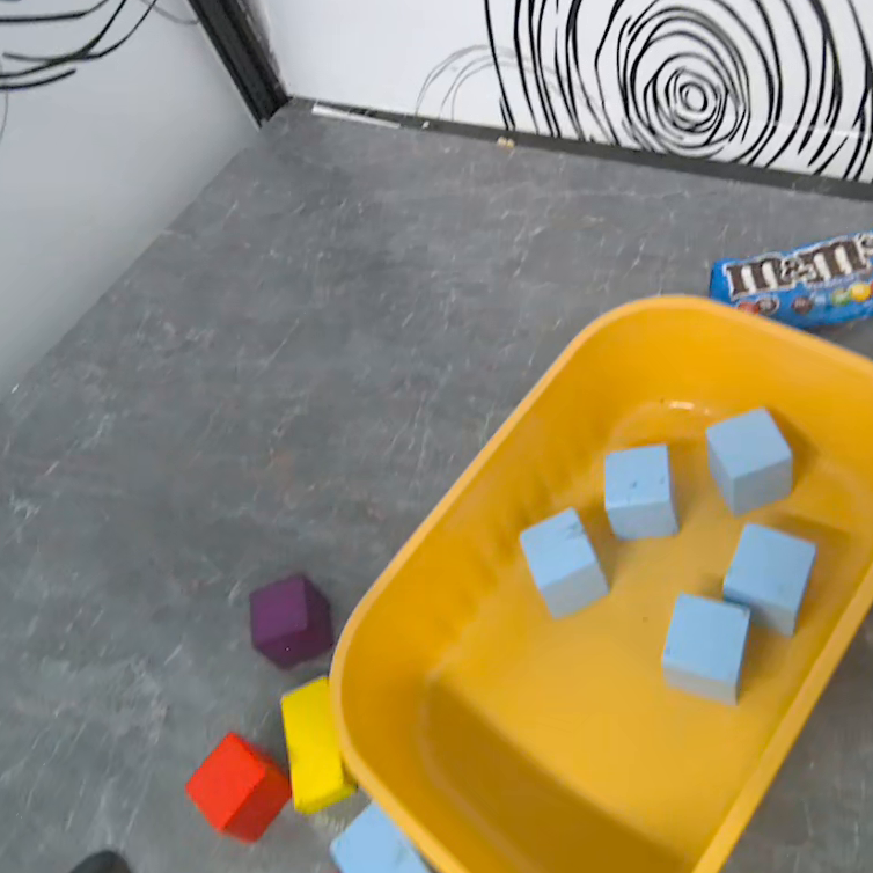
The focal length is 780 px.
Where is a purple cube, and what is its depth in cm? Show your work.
Pixel: (293, 631)
Endpoints: (271, 582), (306, 659)
Apparent size = √((306 - 271)² + (659 - 582)²) = 85 px
Physical size ≈ 3.9 cm
Distance from the camera = focal length · physical size / apparent size = 780 · 3.9 / 85 = 35.8 cm
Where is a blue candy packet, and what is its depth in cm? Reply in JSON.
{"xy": [841, 279], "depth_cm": 41.8}
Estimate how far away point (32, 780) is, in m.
0.395
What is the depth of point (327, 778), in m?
0.341
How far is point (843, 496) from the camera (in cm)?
35.6
